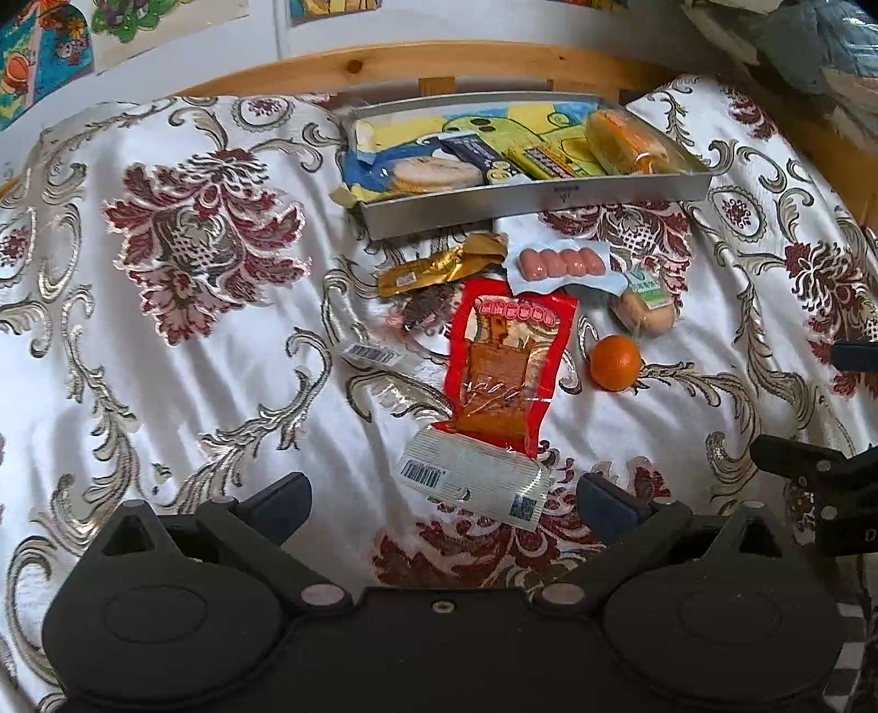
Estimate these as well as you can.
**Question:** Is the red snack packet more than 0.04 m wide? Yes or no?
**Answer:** yes

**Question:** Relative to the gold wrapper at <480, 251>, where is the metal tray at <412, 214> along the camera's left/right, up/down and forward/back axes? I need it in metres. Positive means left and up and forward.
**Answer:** (0.050, 0.042, 0.032)

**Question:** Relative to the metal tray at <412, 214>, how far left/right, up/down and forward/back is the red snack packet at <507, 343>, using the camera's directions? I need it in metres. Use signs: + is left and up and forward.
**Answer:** (-0.065, -0.108, -0.047)

